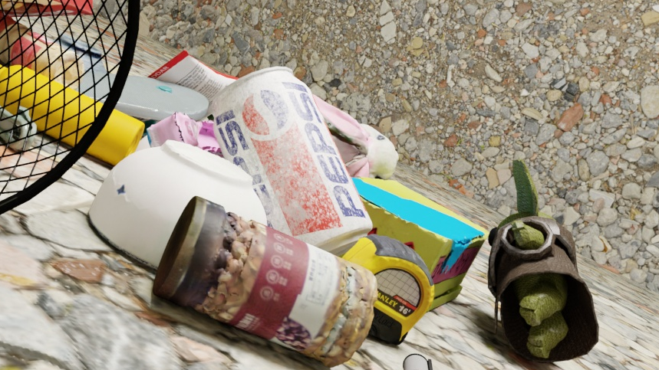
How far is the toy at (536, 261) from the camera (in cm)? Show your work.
Edges: (513, 161), (576, 356)
True size ≈ 17.9 cm
Size in pixels = sqrt((576 - 513)^2 + (356 - 161)^2) = 205 px
Focal length ≈ 700 px
Depth = focal length * true size / size in pixels = 700 * 17.9 / 205 = 61.1 cm
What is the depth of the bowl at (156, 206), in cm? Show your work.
Edges: (96, 232), (246, 173)
True size ≈ 10.1 cm
Size in pixels = sqrt((246 - 96)^2 + (232 - 173)^2) = 161 px
Depth = focal length * true size / size in pixels = 700 * 10.1 / 161 = 43.9 cm
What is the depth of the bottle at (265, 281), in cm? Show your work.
Edges: (168, 243), (371, 325)
True size ≈ 11.5 cm
Size in pixels = sqrt((371 - 168)^2 + (325 - 243)^2) = 219 px
Depth = focal length * true size / size in pixels = 700 * 11.5 / 219 = 36.8 cm
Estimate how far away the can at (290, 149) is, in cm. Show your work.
Edges: (247, 74), (338, 255)
True size ≈ 14.7 cm
Size in pixels = sqrt((338 - 247)^2 + (255 - 74)^2) = 203 px
Depth = focal length * true size / size in pixels = 700 * 14.7 / 203 = 50.7 cm
